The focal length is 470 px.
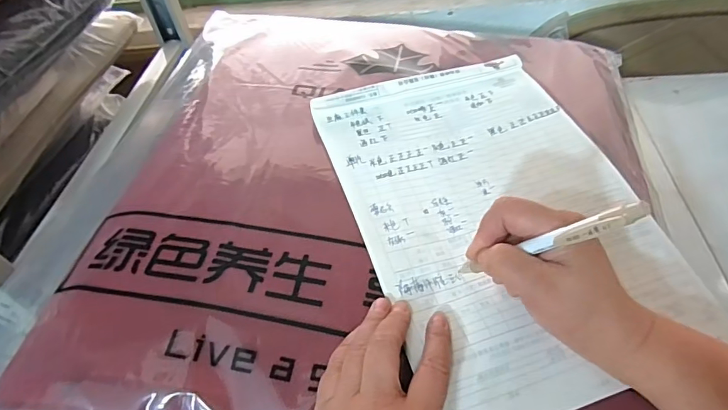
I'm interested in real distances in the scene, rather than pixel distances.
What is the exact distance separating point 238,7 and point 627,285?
828 mm

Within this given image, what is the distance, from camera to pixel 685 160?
644mm

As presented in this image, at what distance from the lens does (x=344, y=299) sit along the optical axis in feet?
1.021

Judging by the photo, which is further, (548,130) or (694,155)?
(694,155)

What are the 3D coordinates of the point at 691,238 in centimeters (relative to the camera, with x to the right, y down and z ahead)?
(40.0, 4.0, 57.0)

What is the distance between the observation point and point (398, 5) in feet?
2.735

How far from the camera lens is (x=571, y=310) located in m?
0.250

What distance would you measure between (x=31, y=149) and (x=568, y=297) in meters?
0.621

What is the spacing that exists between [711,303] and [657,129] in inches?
18.12

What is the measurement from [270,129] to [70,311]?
0.679 feet

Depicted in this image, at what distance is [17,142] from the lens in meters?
0.548

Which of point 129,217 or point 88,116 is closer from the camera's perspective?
point 129,217

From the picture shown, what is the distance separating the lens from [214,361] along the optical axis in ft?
0.935

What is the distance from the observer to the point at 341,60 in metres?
0.496

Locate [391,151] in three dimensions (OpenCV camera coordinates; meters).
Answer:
(0.023, -0.044, 0.390)

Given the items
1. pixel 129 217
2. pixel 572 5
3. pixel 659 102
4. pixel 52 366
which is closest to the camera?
pixel 52 366

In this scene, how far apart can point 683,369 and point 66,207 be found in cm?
56.1

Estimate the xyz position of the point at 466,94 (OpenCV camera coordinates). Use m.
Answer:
(0.096, -0.105, 0.440)

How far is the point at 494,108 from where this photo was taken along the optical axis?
1.403 feet

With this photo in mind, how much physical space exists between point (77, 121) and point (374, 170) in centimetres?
58.5

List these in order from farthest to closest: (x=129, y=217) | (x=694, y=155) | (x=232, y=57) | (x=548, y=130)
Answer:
(x=694, y=155), (x=232, y=57), (x=548, y=130), (x=129, y=217)

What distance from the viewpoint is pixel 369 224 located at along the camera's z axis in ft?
1.131
